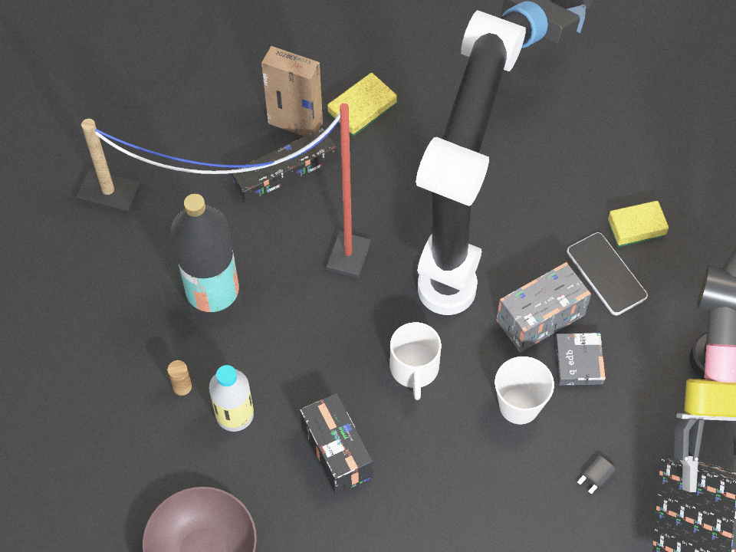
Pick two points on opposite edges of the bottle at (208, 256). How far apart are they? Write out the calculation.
Physical span ≈ 8.5 cm
Edge pixels: (178, 263), (232, 252)
Span in the image = √((232 − 178)² + (263 − 252)²) = 55 px
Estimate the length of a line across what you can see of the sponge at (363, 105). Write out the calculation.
Physical span ≈ 7.5 cm
Edge pixels: (350, 88), (374, 120)
Span in the image = √((374 − 350)² + (120 − 88)²) = 40 px
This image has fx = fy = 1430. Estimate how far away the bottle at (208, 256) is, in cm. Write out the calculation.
Distance from the camera = focal length × physical span ÷ span in the image = 1430 × 8.5 ÷ 55 = 221.0 cm
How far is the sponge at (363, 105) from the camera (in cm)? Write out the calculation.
Distance from the camera = focal length × physical span ÷ span in the image = 1430 × 7.5 ÷ 40 = 268.1 cm
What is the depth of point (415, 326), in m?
2.295
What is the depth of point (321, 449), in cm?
218.9
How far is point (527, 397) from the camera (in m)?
2.303
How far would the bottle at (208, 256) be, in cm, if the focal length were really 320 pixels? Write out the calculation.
Distance from the camera = focal length × physical span ÷ span in the image = 320 × 8.5 ÷ 55 = 49.5 cm
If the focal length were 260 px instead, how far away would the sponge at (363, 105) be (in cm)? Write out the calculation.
Distance from the camera = focal length × physical span ÷ span in the image = 260 × 7.5 ÷ 40 = 48.8 cm
